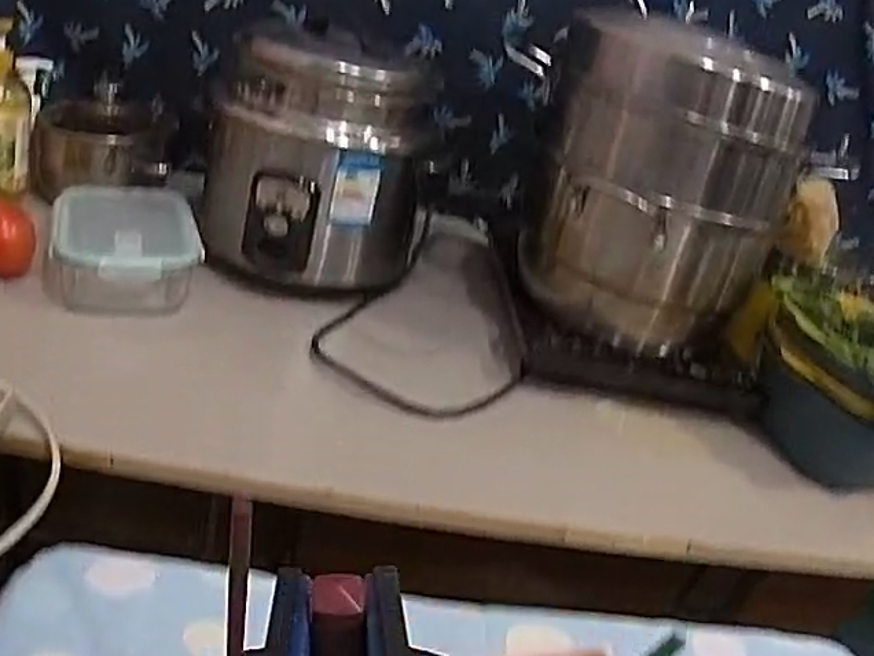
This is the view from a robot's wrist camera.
Q1. Along the horizontal axis of the image, is the steamer pot at pixel (679, 195) left or right of the rice cooker?
A1. right

Q2. Is the rice cooker wider than a width of 20 inches? Yes or no?
A2. no

